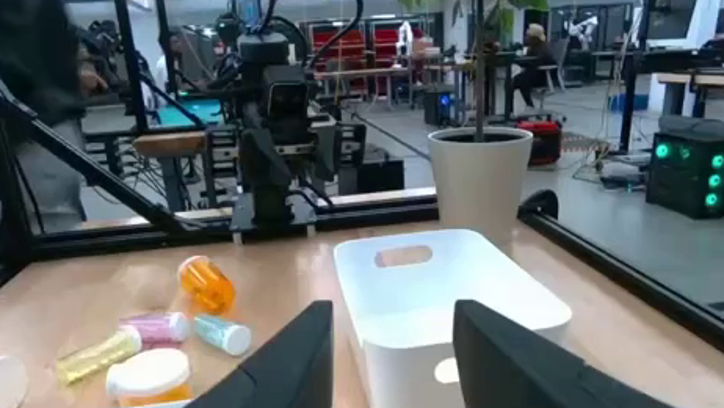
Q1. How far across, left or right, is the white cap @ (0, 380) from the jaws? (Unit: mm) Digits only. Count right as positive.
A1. -285

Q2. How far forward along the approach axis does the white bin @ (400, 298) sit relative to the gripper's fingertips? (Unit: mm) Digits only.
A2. 355

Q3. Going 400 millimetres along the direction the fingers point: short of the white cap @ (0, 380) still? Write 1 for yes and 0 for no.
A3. 0

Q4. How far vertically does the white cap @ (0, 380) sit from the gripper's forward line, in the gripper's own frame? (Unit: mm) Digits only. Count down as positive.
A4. 187

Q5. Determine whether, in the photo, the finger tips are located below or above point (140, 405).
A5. above

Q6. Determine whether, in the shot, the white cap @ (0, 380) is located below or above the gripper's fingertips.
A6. below

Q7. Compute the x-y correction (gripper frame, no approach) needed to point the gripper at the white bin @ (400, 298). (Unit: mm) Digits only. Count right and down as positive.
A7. 33, 179

